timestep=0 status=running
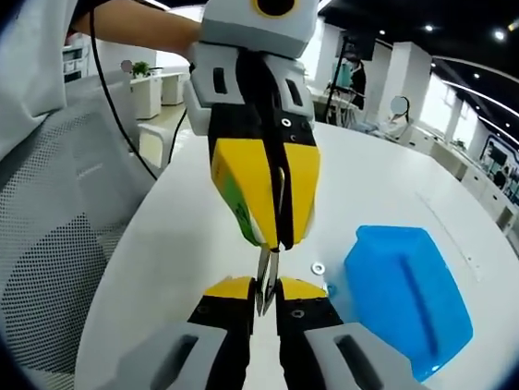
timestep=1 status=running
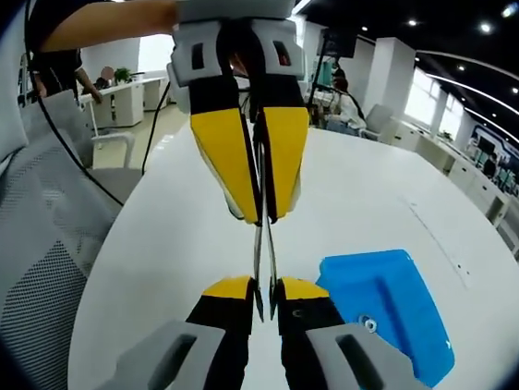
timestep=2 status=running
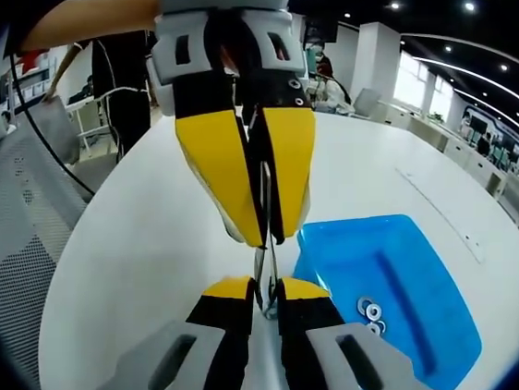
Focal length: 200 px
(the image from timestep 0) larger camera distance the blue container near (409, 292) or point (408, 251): Point (408, 251).
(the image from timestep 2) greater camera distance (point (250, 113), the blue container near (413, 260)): The blue container near (413, 260).
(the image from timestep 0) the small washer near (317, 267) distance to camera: 0.198 m.
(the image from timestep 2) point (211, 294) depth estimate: 0.081 m.
